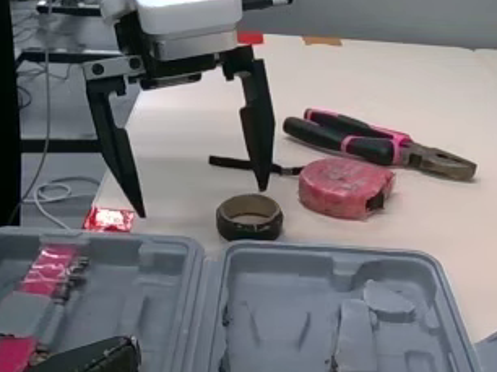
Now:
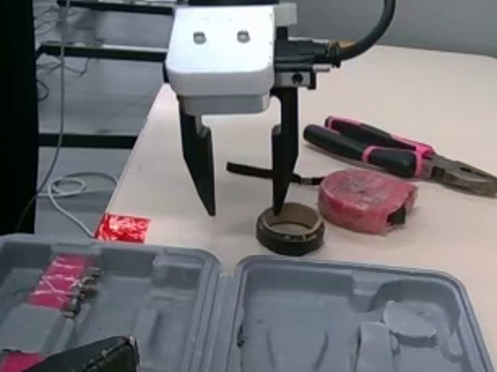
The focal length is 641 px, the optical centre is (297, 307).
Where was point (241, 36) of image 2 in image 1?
moved
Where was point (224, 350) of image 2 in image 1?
[210, 329]
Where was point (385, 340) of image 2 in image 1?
[365, 316]
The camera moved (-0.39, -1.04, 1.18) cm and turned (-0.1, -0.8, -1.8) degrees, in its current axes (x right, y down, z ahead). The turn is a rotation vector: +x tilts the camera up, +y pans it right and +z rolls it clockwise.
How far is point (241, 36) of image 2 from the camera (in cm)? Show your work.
Match in image 1: it moved, so can't triangulate
Depth ≈ 28.1 cm
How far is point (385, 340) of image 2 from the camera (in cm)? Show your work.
Match in image 1: (365, 316)
Lens distortion: small
Without the rotation = (365, 316) rotated by (0.1, 0.8, 1.8) degrees = (374, 317)
Disparity in y = 317 - 340 = -23 px
Pixels from centre = 317 - 307 = 10 px
Depth = (focal length · move down - pixels from centre · move ahead) / disparity = (641 · (-1.04) - 10 · 1.18) / (-23) = (-666.64 - 11.8) / (-23) = -678.44 / (-23) = 29.5 cm
